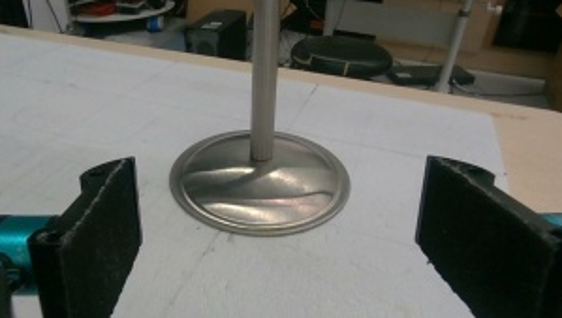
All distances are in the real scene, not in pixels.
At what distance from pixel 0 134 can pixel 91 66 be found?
192 mm

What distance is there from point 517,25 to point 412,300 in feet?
8.303

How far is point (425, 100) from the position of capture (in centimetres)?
50.5

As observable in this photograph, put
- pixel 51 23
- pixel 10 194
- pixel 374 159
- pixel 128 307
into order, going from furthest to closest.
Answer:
pixel 51 23, pixel 374 159, pixel 10 194, pixel 128 307

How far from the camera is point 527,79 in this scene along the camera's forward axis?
240.3 centimetres

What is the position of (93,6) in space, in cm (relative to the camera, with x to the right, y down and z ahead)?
(-133.1, -108.2, 277.5)

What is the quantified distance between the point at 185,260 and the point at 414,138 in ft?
0.860

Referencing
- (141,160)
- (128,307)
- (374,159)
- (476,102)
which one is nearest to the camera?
(128,307)

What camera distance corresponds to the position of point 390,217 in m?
0.309

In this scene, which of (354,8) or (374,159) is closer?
(374,159)

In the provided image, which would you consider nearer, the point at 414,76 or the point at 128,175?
the point at 128,175

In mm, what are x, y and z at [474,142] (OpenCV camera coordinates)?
(186, -16, 417)

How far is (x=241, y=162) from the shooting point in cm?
33.9

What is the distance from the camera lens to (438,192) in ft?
0.324

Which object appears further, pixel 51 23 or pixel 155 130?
pixel 51 23

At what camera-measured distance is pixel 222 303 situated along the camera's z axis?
23.1cm

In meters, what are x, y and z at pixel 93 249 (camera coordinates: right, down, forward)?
(-0.035, 0.017, 0.073)

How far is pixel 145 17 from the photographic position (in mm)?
2939

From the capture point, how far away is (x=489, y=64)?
8.060 ft

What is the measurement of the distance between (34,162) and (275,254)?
8.96 inches

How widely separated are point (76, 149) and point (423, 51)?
221.0 cm

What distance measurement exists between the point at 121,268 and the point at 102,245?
0.011 m

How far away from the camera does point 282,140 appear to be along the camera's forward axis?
1.238 feet
